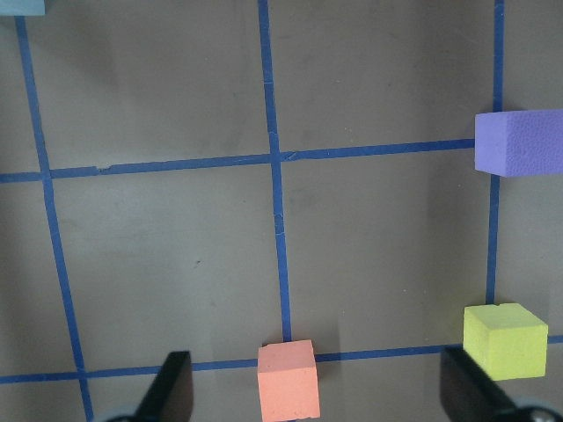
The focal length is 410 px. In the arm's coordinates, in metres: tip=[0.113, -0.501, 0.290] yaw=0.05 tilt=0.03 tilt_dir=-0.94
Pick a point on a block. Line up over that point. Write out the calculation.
Block: at (288, 384)
Going straight down, the gripper lands at: (290, 227)
Error right in the picture ≈ -0.008 m
Error up in the picture ≈ -0.155 m
Picture right, in the arm's axes = (cos(yaw), sin(yaw)) = (cos(0.05), sin(0.05)) = (0.999, 0.050)
Picture up, in the arm's axes = (-sin(yaw), cos(yaw)) = (-0.050, 0.999)
Move = error right * picture right + error up * picture up = -0.008 * (0.999, 0.050) + (-0.155) * (-0.050, 0.999) = (0.000, -0.155) m
New position = tip + move = (0.113, -0.501) + (0.000, -0.155) = (0.113, -0.656) m
Length of the move = sqrt(0.000^2 + (-0.155)^2) = 0.155 m
Lined up before the move (within 0.02 m)? 0.155 >= 0.02, so no
